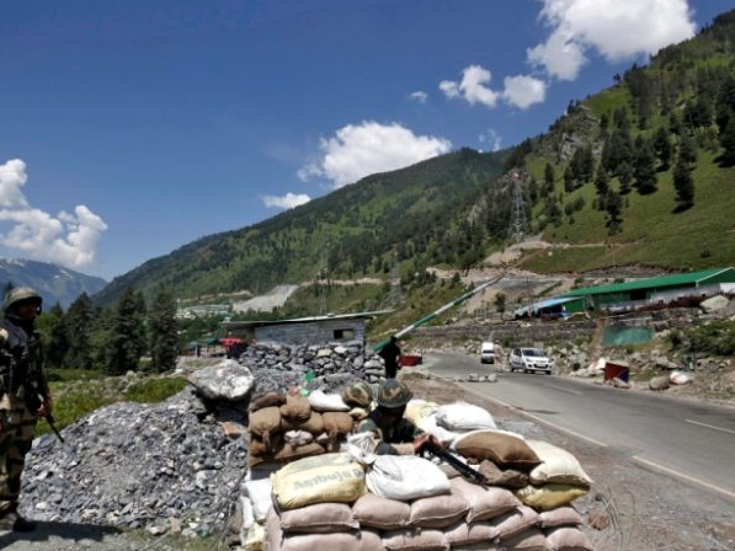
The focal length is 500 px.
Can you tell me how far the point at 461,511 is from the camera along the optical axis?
163 inches

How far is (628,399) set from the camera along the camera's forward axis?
1910 centimetres

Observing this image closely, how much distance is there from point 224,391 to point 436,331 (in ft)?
177

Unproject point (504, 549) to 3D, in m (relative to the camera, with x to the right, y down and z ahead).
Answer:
(1.18, 2.37, 4.33)

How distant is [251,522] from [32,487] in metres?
5.08

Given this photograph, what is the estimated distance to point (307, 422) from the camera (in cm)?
595

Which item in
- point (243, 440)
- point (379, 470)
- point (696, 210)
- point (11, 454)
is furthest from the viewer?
point (696, 210)

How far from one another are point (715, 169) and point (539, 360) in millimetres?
68268

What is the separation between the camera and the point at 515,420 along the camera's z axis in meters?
14.0

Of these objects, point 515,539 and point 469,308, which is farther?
point 469,308

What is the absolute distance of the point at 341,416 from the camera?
6.31 m

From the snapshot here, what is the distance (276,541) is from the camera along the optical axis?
12.7ft

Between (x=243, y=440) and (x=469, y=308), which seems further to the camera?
(x=469, y=308)

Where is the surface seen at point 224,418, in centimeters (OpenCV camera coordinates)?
(-285, 287, 1008)

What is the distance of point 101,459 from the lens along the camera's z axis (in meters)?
8.47

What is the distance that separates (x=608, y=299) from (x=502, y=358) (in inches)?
707

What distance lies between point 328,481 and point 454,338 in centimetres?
5559

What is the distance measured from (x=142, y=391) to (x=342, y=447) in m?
14.6

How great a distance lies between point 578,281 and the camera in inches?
2643

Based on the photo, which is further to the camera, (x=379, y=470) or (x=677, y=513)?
(x=677, y=513)

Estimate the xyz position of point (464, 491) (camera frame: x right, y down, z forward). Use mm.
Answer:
(838, 1861, 4316)

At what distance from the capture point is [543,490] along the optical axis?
4651 millimetres

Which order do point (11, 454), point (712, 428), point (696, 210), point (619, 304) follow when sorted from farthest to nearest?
1. point (696, 210)
2. point (619, 304)
3. point (712, 428)
4. point (11, 454)
